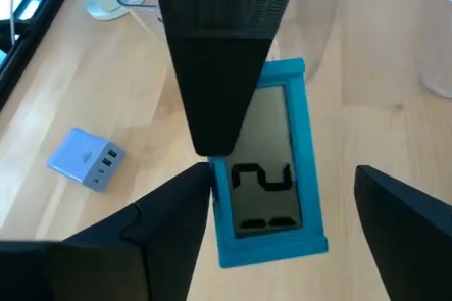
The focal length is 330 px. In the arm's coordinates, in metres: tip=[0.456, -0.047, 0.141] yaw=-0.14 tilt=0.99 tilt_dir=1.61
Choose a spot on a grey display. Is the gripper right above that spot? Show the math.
Grey display: pixel (268, 173)
Spot straight below the gripper: (281, 178)
Offset right in the picture ~ -0.003 m
Offset up in the picture ~ -0.001 m
Picture right, in the arm's axes = (cos(yaw), sin(yaw)) = (cos(-0.14), sin(-0.14)) = (0.990, -0.140)
Picture up, in the arm's axes = (-sin(yaw), cos(yaw)) = (0.140, 0.990)
Move = offset right * picture right + offset up * picture up = -0.003 * (0.990, -0.140) + (-0.001) * (0.140, 0.990) = (-0.003, -0.001) m
New position = tip + move = (0.456, -0.047) + (-0.003, -0.001) = (0.453, -0.048) m
Length of the move = sqrt((-0.003)**2 + (-0.001)**2) = 0.003 m
Lined up (within 0.02 m)? 0.003 < 0.02, so yes
